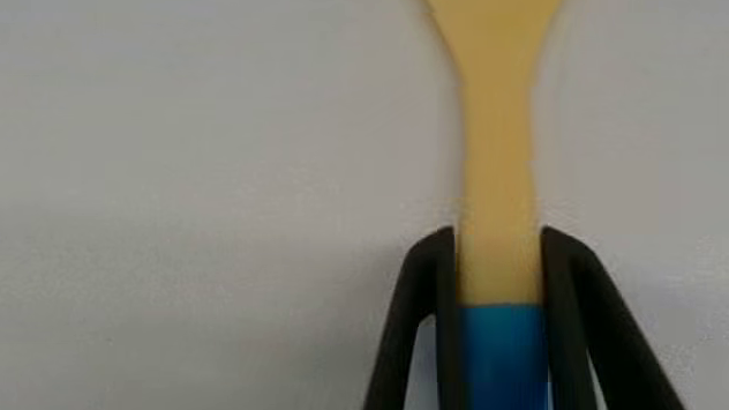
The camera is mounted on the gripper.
What depth would a depth sensor at the camera report for the point at (x=517, y=195)? Tell me briefly. Answer: About 0.118 meters from the camera.
Check: the point at (x=155, y=99) nearer than 0.2 meters to camera? Answer: Yes.
Is the point at (x=698, y=41) nearer than 0.2 meters to the camera or not? Answer: Yes.
Depth estimate for the point at (x=306, y=179), please. Tell me briefly. Answer: 0.124 meters from the camera.
The point at (x=414, y=2): less than 0.05 meters from camera? Answer: No.
